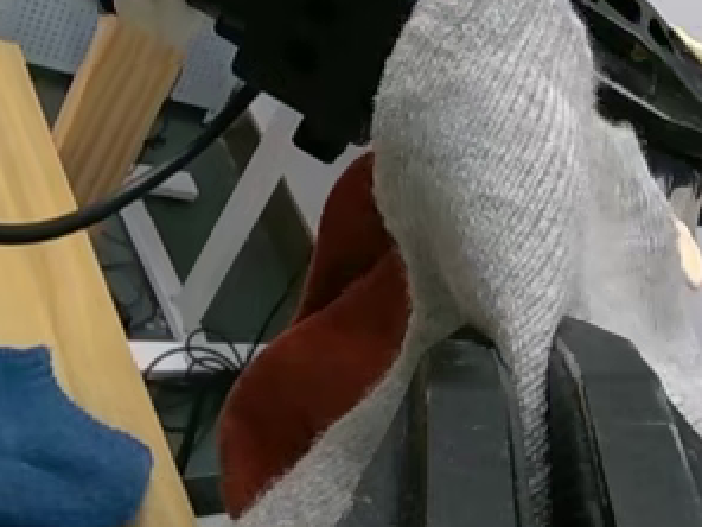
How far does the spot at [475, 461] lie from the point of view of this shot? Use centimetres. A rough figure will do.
7cm
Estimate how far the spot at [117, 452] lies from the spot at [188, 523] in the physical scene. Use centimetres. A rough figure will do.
4cm
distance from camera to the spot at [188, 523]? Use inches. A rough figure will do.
16in
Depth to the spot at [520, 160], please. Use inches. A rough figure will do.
4in
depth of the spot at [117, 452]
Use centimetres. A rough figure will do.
39cm
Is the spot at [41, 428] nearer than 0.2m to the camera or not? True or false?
false
